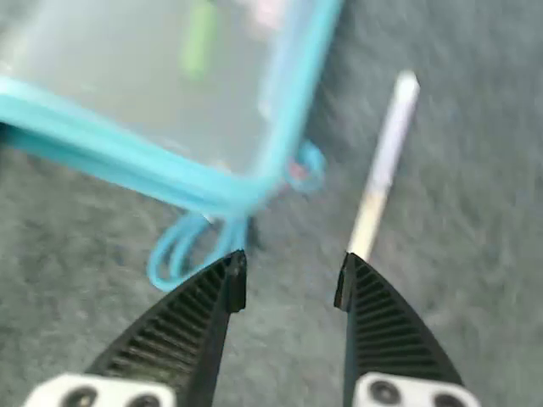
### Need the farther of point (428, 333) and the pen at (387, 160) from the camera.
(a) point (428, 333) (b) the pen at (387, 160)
b

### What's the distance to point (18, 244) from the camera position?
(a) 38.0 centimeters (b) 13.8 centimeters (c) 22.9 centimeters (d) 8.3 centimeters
c

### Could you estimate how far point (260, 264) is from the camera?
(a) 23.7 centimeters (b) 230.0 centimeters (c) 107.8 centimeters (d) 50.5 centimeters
a

